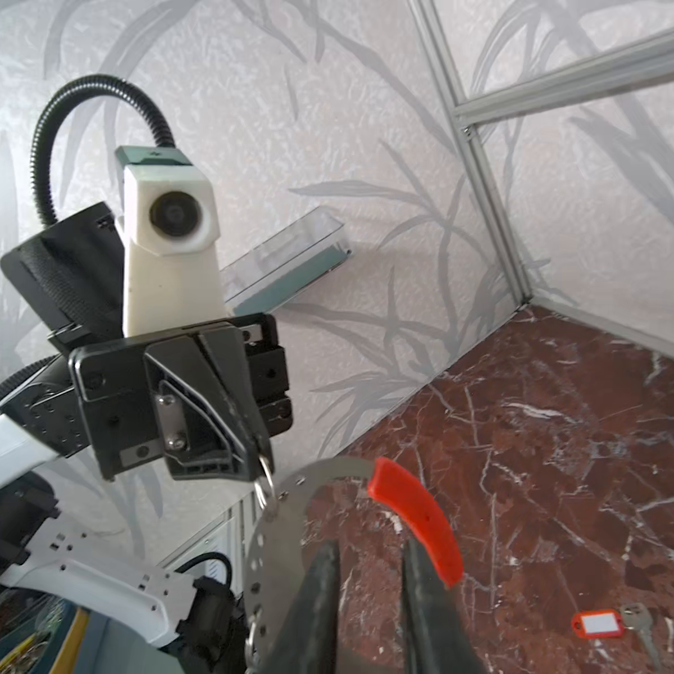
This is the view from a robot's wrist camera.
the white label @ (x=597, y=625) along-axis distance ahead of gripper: 15.7 centimeters.
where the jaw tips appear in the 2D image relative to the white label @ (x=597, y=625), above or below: Above.
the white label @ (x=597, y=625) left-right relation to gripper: Right.
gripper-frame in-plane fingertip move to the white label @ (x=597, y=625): 24.0 centimeters to the right and 32.9 centimeters down.
